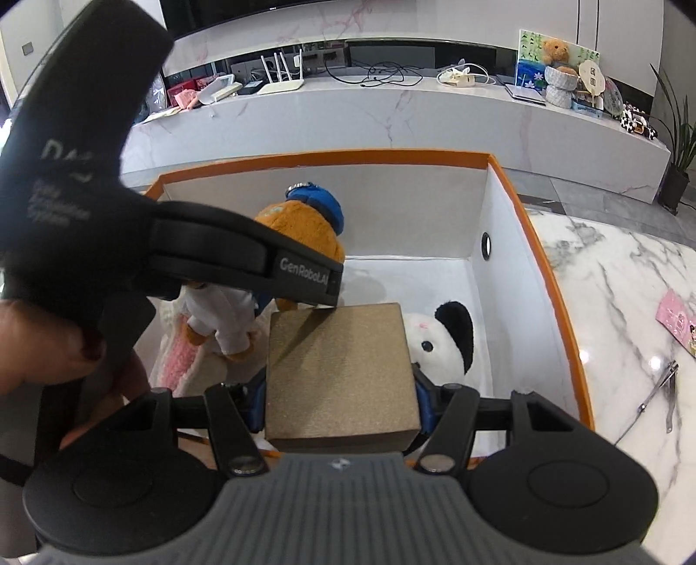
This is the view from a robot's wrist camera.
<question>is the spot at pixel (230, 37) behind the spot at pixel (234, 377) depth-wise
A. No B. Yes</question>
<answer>B</answer>
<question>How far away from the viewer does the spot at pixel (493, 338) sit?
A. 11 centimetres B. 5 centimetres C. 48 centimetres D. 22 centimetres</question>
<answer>D</answer>
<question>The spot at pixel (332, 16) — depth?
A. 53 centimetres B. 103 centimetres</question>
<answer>B</answer>
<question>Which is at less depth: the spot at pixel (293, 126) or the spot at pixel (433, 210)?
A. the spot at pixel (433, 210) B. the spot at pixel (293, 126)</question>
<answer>A</answer>
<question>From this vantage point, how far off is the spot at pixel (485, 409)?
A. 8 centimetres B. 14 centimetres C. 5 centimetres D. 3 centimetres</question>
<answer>A</answer>
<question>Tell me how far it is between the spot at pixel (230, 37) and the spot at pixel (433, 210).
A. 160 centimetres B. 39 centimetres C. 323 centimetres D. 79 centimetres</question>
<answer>A</answer>
